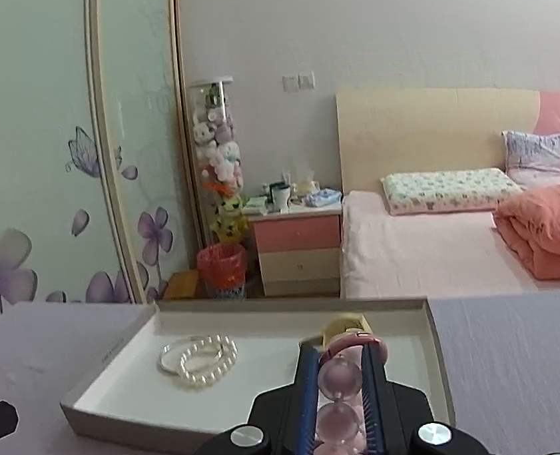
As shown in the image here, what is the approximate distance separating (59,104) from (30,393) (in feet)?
3.961

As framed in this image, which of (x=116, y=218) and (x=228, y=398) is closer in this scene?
(x=228, y=398)

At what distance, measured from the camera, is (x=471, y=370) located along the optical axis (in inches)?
12.98

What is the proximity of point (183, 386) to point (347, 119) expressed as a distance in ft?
6.492

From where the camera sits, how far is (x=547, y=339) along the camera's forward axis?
34.7 centimetres

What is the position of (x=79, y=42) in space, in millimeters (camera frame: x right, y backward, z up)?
(-803, -1356, 717)

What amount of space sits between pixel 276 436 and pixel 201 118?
2.211m

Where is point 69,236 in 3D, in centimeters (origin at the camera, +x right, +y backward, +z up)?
(-75.1, -132.7, -2.2)

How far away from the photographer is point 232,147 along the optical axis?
7.172ft

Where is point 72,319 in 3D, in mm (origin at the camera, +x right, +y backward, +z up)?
(-310, -540, -128)

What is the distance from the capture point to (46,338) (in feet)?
1.610

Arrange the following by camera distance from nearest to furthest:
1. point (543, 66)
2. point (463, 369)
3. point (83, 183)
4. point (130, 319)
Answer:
1. point (463, 369)
2. point (130, 319)
3. point (83, 183)
4. point (543, 66)

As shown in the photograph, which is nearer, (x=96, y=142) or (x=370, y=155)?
(x=96, y=142)

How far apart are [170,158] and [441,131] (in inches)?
57.87

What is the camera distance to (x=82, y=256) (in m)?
1.392

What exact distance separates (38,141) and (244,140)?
1.322 m

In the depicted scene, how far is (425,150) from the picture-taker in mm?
2111

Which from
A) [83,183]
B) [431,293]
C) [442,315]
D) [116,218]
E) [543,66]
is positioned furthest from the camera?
[543,66]

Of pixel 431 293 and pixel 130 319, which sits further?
pixel 431 293

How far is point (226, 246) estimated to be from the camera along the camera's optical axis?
2.245 m

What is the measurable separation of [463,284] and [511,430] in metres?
0.946

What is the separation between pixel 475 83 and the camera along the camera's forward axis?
2031 millimetres

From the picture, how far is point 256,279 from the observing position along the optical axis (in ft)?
7.521
